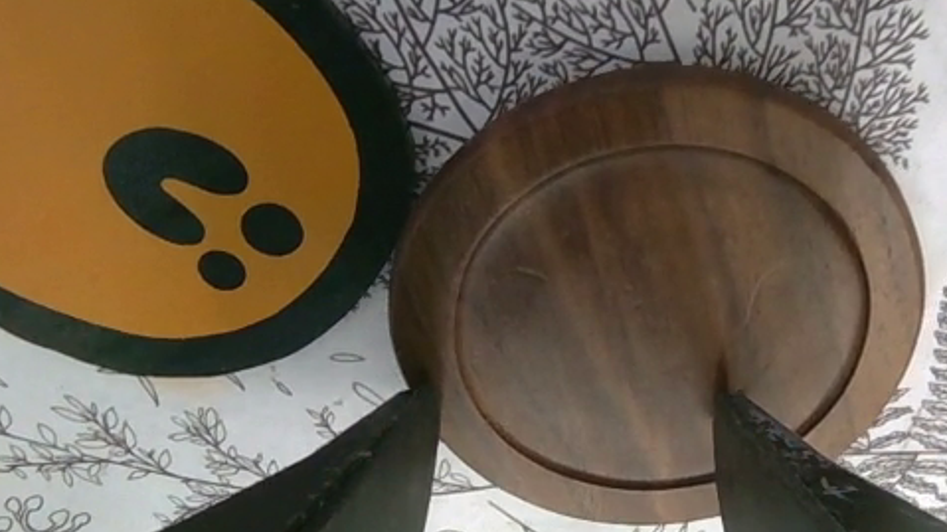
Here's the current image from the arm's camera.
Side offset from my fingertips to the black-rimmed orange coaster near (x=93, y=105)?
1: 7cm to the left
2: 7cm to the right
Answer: 1
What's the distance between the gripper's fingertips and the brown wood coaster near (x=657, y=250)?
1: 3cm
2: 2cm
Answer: 1
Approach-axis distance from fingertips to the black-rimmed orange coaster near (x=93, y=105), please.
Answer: 2cm
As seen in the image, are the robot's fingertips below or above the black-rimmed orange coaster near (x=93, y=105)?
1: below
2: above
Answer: 1
